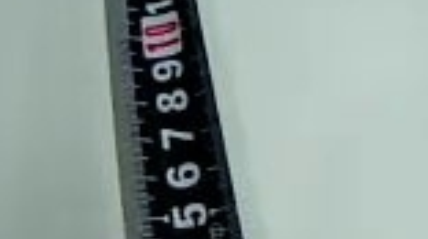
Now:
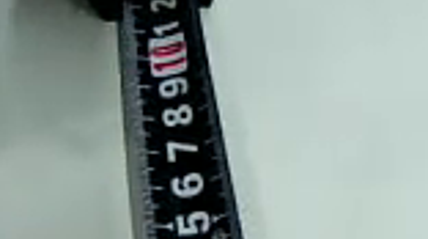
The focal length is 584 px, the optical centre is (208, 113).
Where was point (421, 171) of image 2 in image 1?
out of view
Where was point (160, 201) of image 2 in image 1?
out of view
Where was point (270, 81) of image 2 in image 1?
out of view
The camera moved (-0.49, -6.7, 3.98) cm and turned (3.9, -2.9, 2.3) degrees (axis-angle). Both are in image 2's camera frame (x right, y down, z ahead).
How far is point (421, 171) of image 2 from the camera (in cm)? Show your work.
Match in image 1: out of view, so can't triangulate
Depth by eye: about 15.0 cm
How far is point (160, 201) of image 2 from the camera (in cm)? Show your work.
Match in image 1: out of view, so can't triangulate
Depth by eye: about 13.8 cm
